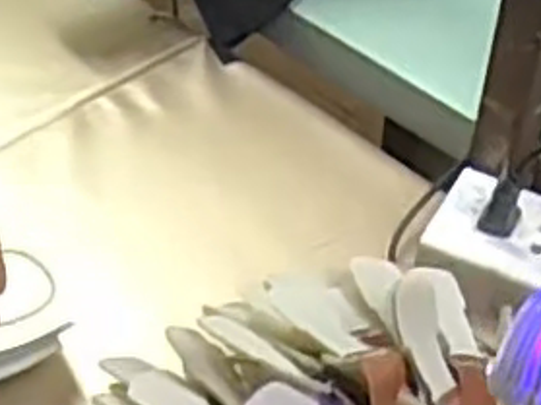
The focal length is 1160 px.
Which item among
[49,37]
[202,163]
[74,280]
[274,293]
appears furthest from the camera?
[49,37]

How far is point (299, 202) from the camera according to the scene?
0.691 m

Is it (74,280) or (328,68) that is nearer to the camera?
(74,280)

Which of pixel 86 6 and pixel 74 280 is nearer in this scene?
pixel 74 280

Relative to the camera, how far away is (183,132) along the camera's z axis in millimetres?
742

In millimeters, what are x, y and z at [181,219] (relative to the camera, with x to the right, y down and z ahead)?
(-53, 10, 683)

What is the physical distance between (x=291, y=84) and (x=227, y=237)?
0.156 meters

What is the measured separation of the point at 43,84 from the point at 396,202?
0.256 meters

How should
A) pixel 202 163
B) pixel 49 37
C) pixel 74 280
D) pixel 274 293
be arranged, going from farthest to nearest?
pixel 49 37 > pixel 202 163 > pixel 74 280 > pixel 274 293

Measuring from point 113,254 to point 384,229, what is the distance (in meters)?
0.156

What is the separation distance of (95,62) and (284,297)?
0.297 metres

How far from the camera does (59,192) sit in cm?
69.7

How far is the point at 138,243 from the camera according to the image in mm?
669

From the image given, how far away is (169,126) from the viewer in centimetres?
74.6

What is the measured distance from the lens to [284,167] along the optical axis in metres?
0.716

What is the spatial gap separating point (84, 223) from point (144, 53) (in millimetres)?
168

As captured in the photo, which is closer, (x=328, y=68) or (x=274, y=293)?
(x=274, y=293)

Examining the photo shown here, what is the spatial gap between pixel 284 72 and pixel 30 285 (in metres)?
0.277

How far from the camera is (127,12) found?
83.0 centimetres

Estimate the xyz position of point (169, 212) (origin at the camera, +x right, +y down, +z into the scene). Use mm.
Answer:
(-60, 6, 687)

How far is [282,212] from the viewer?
0.686 meters

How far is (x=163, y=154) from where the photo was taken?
0.725 m

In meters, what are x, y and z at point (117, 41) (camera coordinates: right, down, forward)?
(-0.107, -0.113, 0.809)
